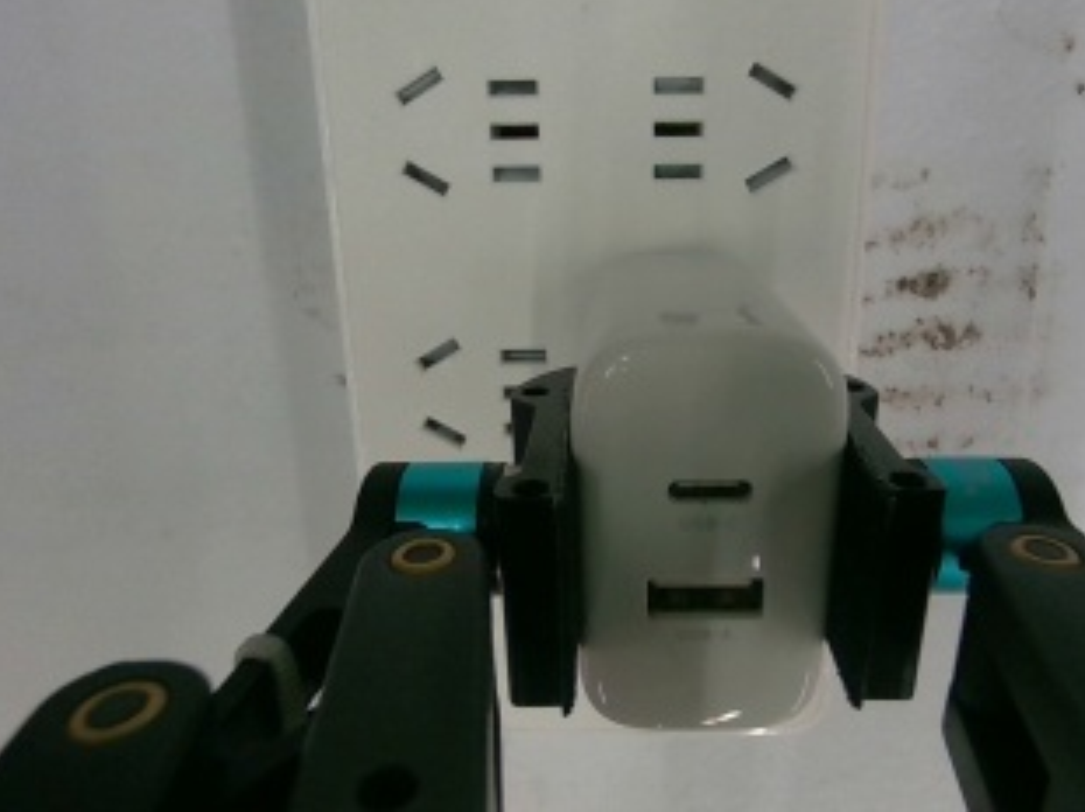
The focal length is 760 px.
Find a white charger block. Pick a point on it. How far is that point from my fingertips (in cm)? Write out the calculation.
Where the fingertips would meet: at (668, 435), depth ≈ 11.2 cm
White charger block: at (708, 390), depth ≈ 8.2 cm
Ahead = object depth - fingertip depth = 8.2 - 11.2 = -3.0 cm
Right of the fingertips ≈ 0.2 cm
Down from the fingertips ≈ -0.7 cm
Straight-line distance = √(ahead² + right² + down²) = √((-3.0)² + 0.2² + (-0.7)²) = 3.1 cm
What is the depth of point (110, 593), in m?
0.173
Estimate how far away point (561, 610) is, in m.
0.080
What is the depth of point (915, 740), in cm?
18.2
